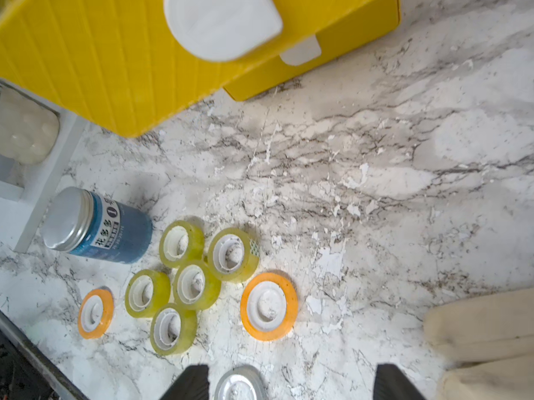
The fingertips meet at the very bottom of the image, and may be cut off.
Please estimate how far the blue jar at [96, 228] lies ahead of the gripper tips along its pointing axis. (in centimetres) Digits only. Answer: 19.2
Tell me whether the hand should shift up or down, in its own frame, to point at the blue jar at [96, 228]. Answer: down
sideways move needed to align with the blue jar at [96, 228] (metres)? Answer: left: 0.190
